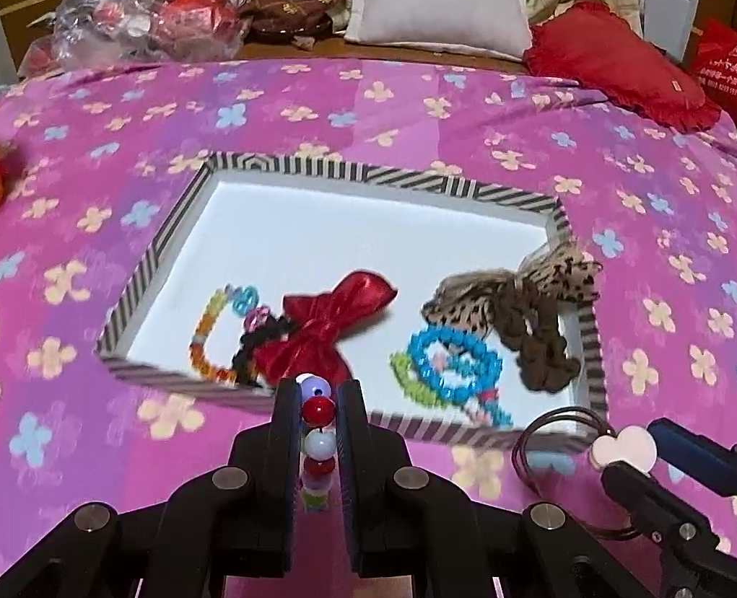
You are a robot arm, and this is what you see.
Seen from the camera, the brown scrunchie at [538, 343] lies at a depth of 295 mm.
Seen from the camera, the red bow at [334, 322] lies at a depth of 283 mm.
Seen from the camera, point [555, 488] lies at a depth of 248 mm.
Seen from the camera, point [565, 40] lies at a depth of 739 mm.
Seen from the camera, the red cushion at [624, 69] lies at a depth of 663 mm.
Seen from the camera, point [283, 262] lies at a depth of 347 mm.
